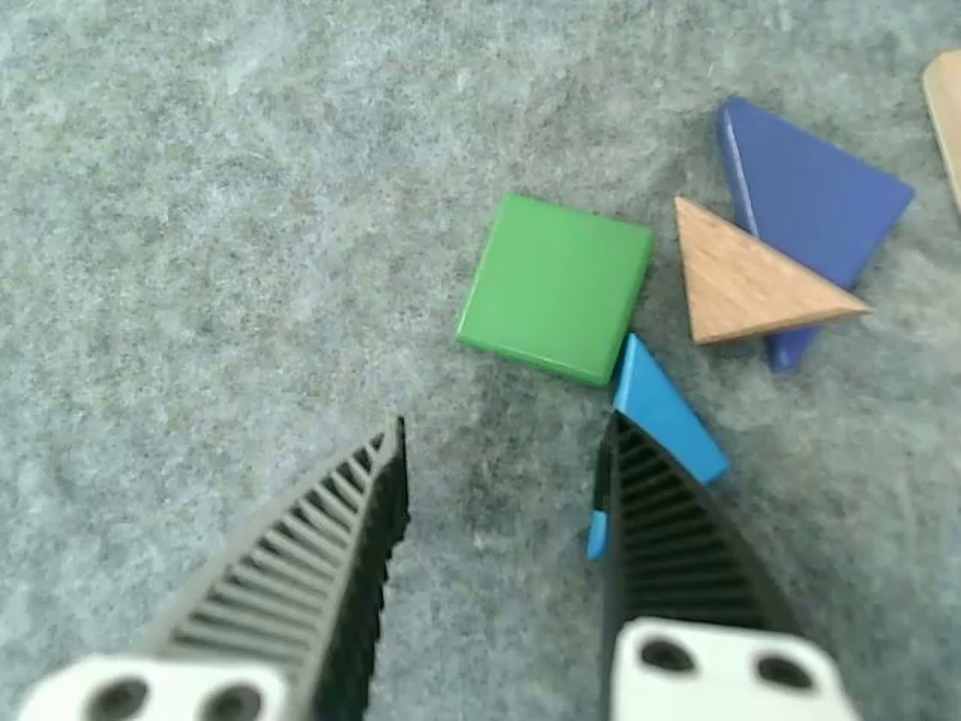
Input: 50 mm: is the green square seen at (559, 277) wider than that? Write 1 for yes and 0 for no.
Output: 0
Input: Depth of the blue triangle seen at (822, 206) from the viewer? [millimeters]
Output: 135
